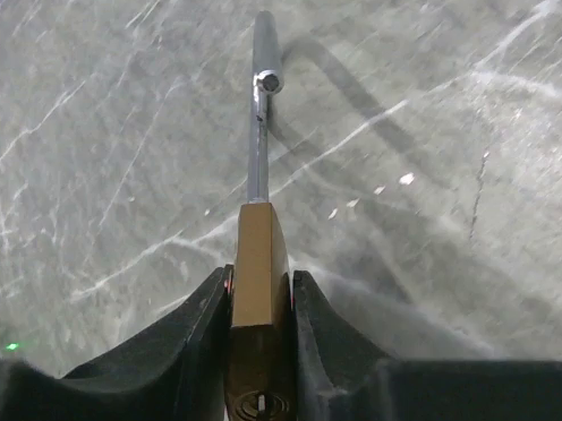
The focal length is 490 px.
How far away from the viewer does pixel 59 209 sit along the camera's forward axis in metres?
0.32

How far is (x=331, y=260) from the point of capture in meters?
0.17

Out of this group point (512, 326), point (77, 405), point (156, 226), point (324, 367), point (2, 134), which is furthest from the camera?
point (2, 134)

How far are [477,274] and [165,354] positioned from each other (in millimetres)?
91

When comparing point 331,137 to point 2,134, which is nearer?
point 331,137

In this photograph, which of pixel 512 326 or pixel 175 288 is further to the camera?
pixel 175 288

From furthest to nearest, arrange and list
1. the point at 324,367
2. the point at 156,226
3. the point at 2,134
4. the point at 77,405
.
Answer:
the point at 2,134, the point at 156,226, the point at 324,367, the point at 77,405

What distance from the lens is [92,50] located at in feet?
1.00

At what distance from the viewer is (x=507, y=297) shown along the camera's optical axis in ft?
0.42

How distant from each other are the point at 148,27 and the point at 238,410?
0.22 metres

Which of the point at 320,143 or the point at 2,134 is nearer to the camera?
the point at 320,143

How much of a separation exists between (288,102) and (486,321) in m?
0.11

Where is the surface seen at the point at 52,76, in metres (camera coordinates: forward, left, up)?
(0.343, 0.159, 0.094)

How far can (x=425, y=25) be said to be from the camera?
0.15 meters

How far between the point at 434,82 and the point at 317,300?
80mm

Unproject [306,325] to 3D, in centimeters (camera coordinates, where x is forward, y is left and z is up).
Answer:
(9.8, -0.5, -2.3)

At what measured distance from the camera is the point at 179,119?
23.6cm

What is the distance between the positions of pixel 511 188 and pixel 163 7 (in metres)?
0.20

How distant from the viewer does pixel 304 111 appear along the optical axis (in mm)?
183

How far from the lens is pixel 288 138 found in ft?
0.61

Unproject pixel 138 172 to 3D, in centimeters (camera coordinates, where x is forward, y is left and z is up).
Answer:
(25.6, 7.4, 2.0)

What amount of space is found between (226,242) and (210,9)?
0.11 m

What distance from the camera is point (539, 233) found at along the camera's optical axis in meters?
0.12
